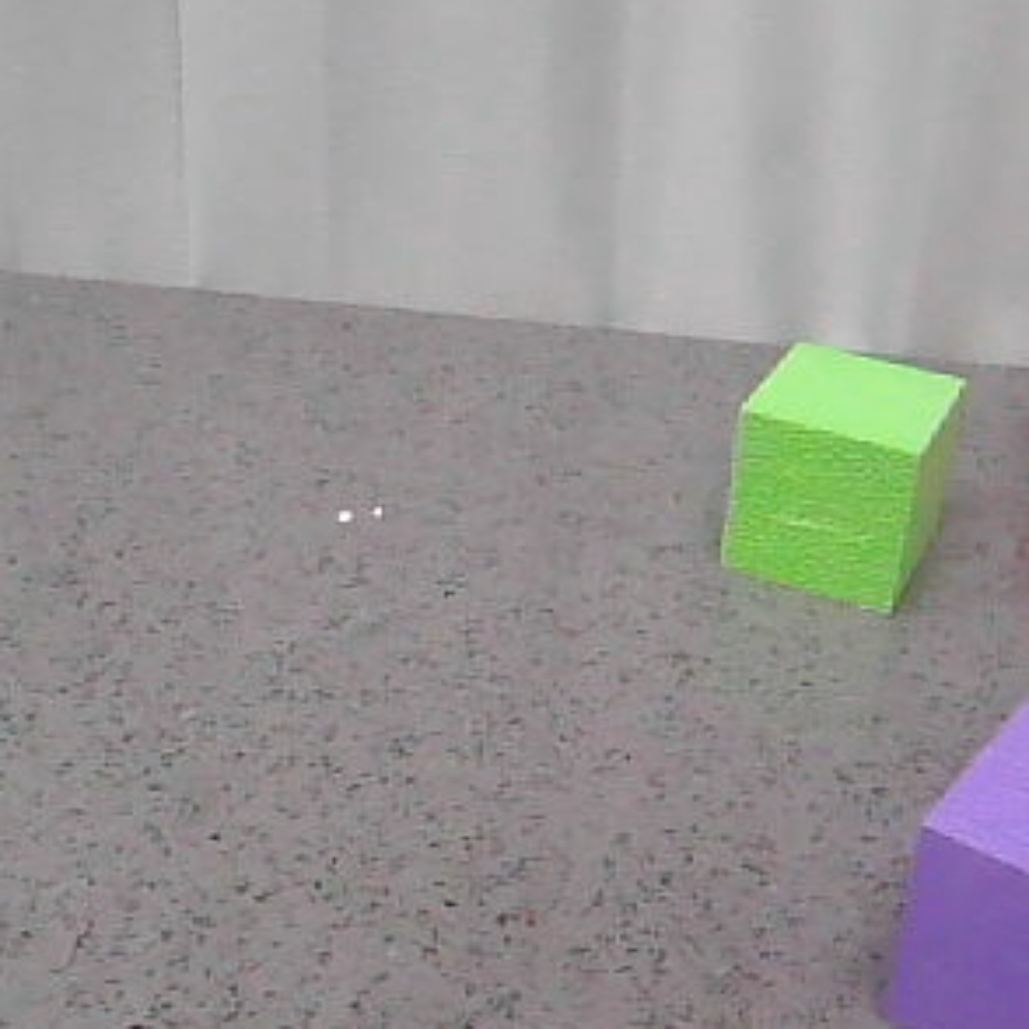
Estimate the pebbled block at 845,442's real width, not how big it looks in the image. In m, please. No need to be exact. Return JSON.
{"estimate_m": 0.07}
The pebbled block at 845,442 — depth, in m? No need to be exact. Return JSON.
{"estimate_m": 0.53}
